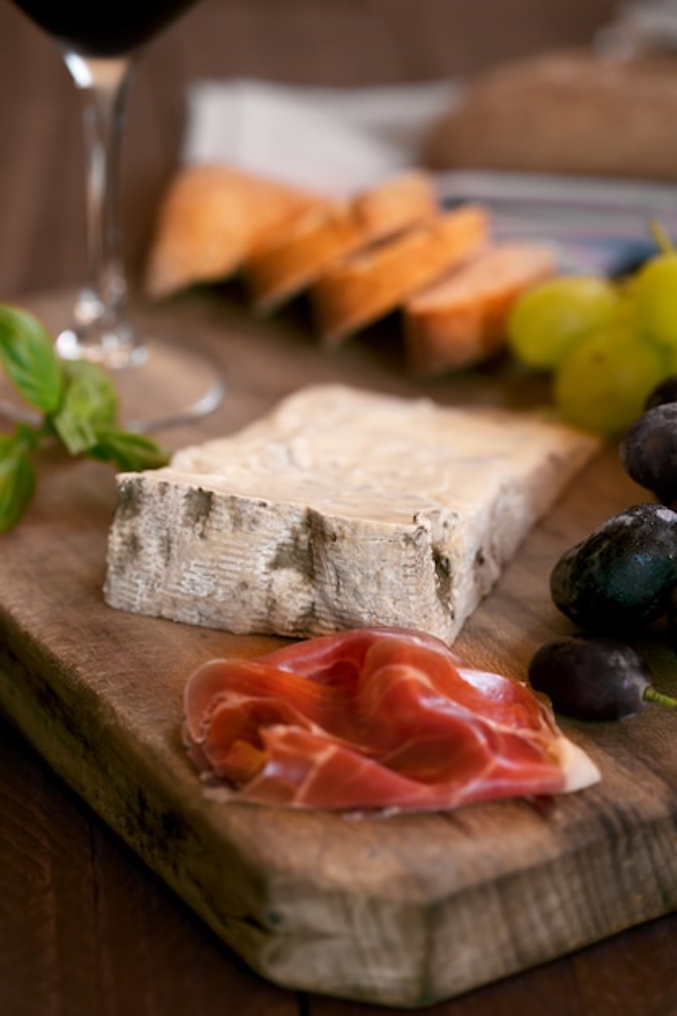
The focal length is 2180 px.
Query: real length of the cured ham slice @ (x=374, y=726)?
Result: 77mm
Query: Can you estimate how wide the green grape @ (x=560, y=317) actually is?
Result: 18mm
Query: Can you tell whether the glass stem @ (x=103, y=219) is broader than 20mm?
Result: no
Query: How far from the camera would you say the white cloth @ (x=314, y=129) is?
Result: 715mm
Query: Give me a length estimate for the green grape @ (x=560, y=317).
Result: 31mm
Query: What is the longest measurement of the glass stem @ (x=103, y=219)?
Result: 79mm
Query: Compare the cured ham slice @ (x=374, y=726) with the glass stem @ (x=103, y=219): which one is closer to the camera?
Result: the cured ham slice
